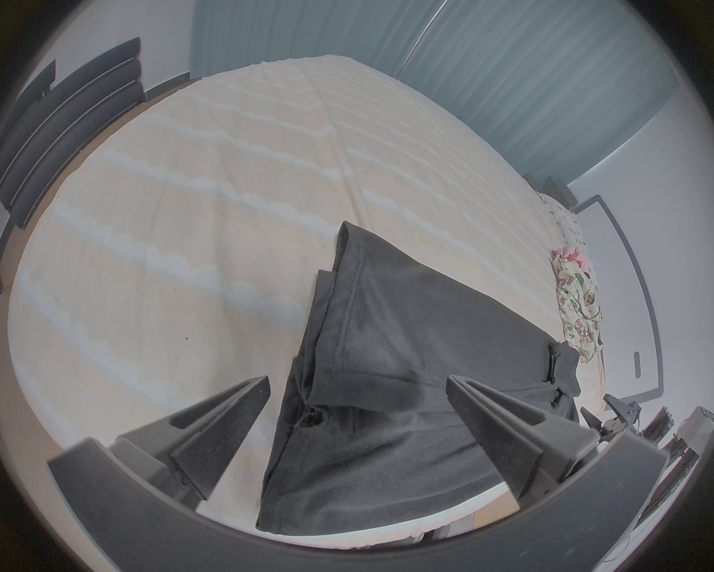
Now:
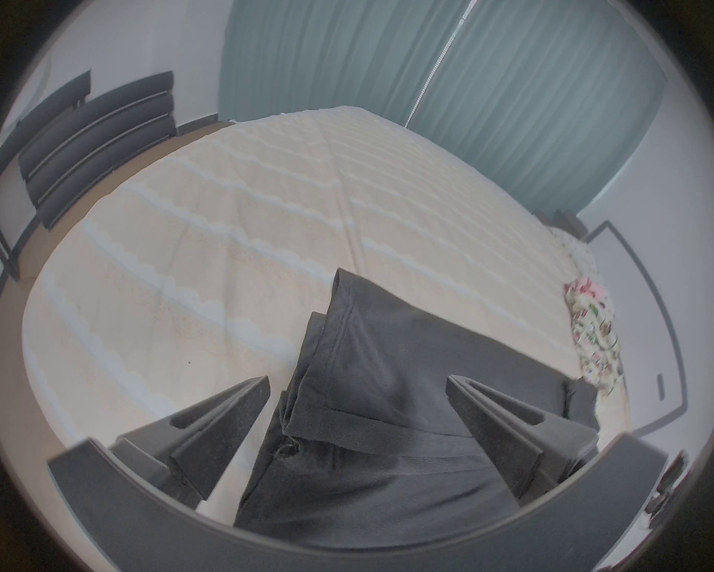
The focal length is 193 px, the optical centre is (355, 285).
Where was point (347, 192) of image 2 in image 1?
[342, 142]
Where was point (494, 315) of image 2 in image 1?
[490, 274]
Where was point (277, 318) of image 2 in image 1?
[279, 279]
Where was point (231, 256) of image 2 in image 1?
[220, 214]
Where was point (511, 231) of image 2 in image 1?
[504, 193]
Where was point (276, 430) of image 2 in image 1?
[293, 400]
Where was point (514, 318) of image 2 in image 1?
[507, 279]
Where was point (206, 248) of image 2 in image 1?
[191, 208]
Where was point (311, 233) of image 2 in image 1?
[307, 185]
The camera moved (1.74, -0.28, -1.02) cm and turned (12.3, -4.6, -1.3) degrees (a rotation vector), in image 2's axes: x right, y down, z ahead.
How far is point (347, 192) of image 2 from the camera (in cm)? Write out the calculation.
Same point in image 1: (342, 142)
Lens distortion: too large to triangulate
Depth ~ 26.5 cm
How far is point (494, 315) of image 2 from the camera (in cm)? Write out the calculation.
Same point in image 1: (490, 274)
Lens distortion: too large to triangulate
Depth ~ 23.2 cm
